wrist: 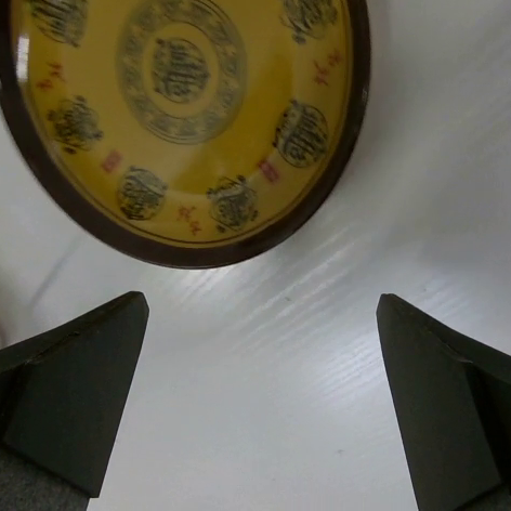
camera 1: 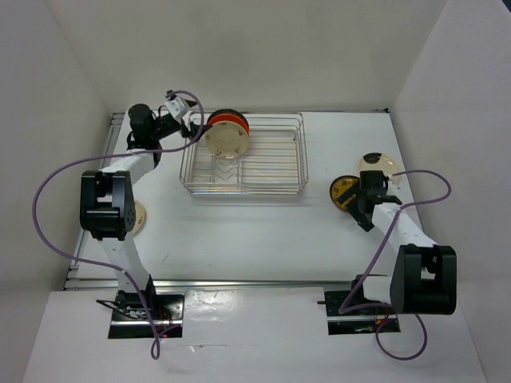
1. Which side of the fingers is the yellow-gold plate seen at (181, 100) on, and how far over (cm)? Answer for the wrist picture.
left by 3
